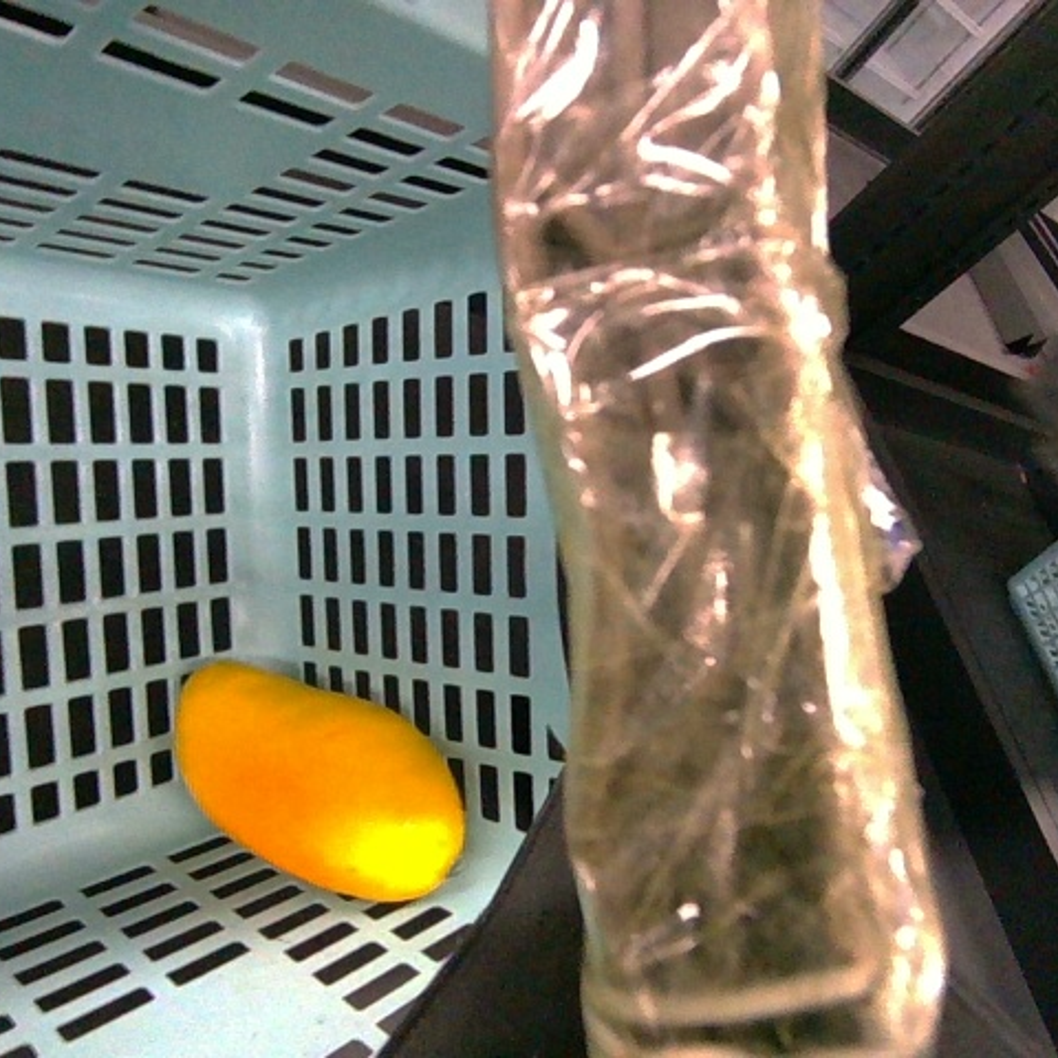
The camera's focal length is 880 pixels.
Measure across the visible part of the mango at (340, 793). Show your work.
Actual size ≈ 10.2 cm
Edges: (175, 741), (467, 834)
Size in pixels = sqrt((467 - 175)^2 + (834 - 741)^2) = 306 px
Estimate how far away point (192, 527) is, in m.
0.32
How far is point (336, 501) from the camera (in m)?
0.31
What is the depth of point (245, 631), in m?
0.33
